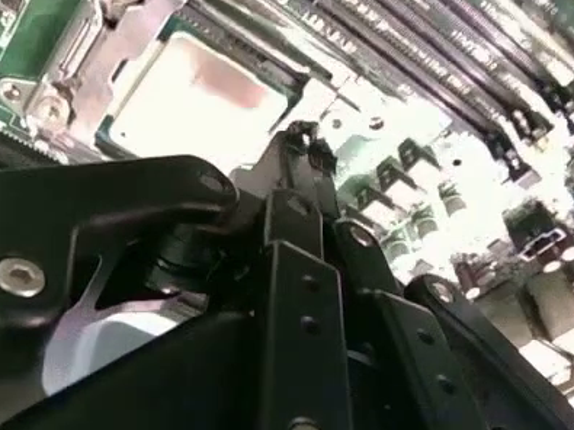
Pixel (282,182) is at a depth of 13.5 centimetres.
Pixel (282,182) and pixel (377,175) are 6.4 centimetres apart.
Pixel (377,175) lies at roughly 19.1 centimetres from the camera.
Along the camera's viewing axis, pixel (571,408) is 9.9 centimetres out.
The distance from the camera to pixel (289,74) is 16.4 centimetres.
